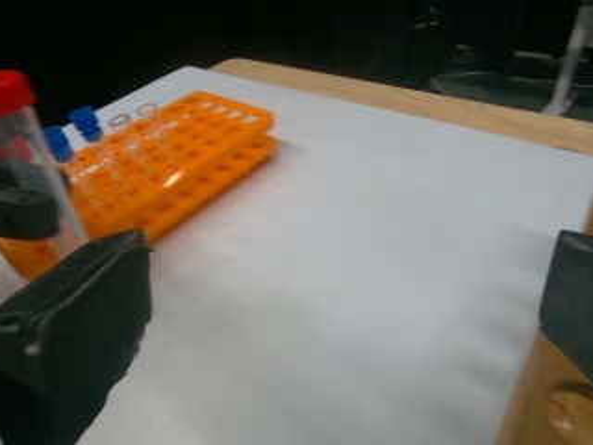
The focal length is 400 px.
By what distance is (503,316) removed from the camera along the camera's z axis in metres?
0.24

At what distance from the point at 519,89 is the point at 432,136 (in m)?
1.61

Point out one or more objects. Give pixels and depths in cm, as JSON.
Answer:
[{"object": "orange rack", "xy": [180, 156], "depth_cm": 34.7}, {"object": "held tube", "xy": [26, 156], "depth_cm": 17.4}]

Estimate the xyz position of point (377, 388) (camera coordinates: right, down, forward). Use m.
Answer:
(0.045, 0.092, 0.221)

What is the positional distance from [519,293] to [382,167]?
16.7 centimetres

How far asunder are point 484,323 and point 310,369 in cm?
10.9

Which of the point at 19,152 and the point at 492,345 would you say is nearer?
the point at 19,152

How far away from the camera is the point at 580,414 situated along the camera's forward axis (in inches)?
4.73

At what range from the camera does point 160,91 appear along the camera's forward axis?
1.933 feet

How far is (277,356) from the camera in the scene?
24.5cm

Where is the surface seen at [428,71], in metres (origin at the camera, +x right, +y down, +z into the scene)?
(0.615, -0.700, 1.848)

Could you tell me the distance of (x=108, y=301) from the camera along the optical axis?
7.1 centimetres

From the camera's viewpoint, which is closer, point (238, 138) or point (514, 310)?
point (514, 310)

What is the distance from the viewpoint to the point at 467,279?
267mm

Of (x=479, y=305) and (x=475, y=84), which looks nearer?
(x=479, y=305)

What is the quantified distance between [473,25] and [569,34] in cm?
40.6

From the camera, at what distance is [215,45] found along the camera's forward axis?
4.750ft

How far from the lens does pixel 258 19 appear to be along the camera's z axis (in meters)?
1.59
